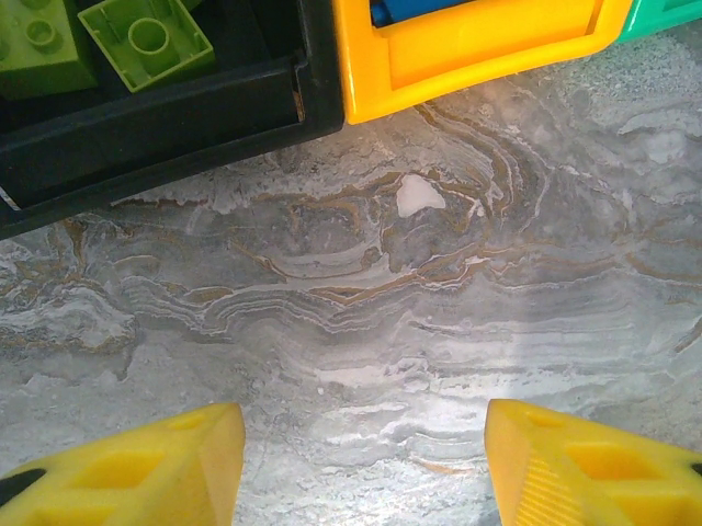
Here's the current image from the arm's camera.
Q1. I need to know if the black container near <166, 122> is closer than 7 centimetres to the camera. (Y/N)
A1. N

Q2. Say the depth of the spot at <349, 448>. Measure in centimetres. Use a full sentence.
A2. The estimated depth of the spot at <349, 448> from the camera is 16.8 centimetres.

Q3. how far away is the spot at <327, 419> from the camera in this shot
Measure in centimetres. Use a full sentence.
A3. The picture puts the spot at <327, 419> at a depth of 16.8 centimetres.

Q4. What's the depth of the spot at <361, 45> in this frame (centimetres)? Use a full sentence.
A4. From the lens, the spot at <361, 45> is about 13.4 centimetres away.

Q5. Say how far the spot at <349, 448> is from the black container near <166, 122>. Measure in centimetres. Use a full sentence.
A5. The distance from the spot at <349, 448> to the black container near <166, 122> is 13.4 centimetres.

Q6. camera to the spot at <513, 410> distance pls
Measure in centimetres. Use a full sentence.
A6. The z-distance from the camera to the spot at <513, 410> is 8.1 centimetres.

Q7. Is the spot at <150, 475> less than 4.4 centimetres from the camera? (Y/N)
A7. N

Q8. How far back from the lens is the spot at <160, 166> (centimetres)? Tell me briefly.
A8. The scene depth at the spot at <160, 166> is 13.8 centimetres.

